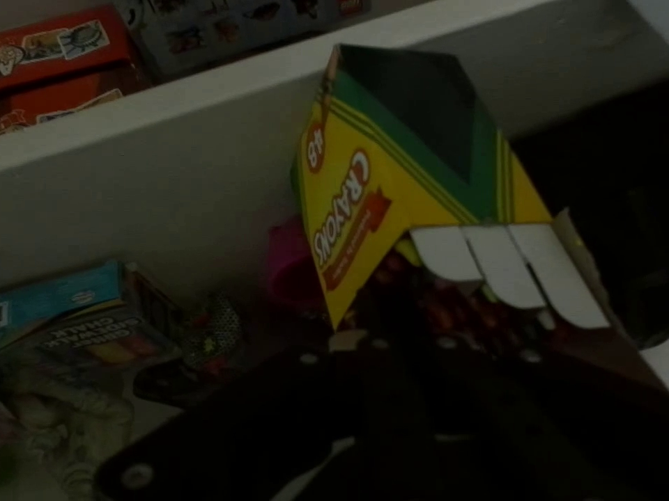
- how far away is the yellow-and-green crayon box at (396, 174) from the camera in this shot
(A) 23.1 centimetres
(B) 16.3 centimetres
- B
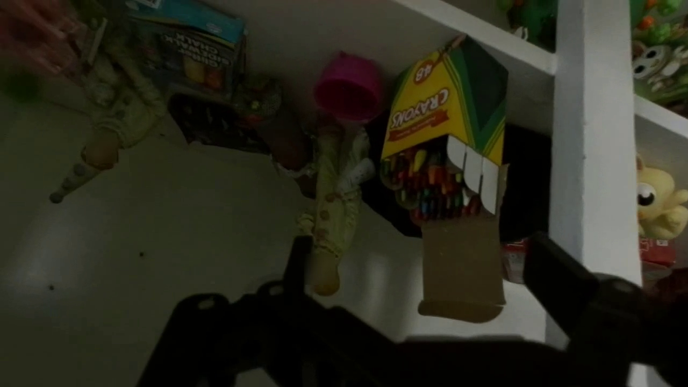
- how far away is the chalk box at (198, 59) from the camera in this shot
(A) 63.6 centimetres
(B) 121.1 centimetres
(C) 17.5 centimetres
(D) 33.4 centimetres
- D
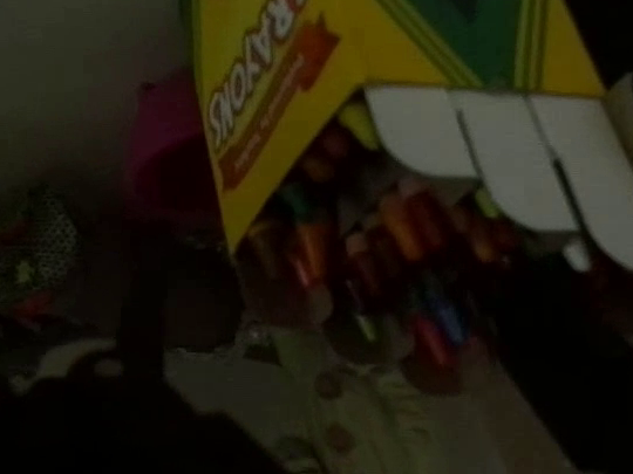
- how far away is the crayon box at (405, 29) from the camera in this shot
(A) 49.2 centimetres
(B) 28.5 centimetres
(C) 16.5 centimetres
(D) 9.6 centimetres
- C
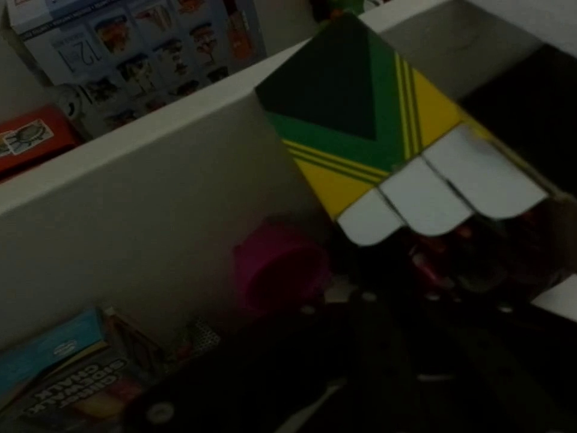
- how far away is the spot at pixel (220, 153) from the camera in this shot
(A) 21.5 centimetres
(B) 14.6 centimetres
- A
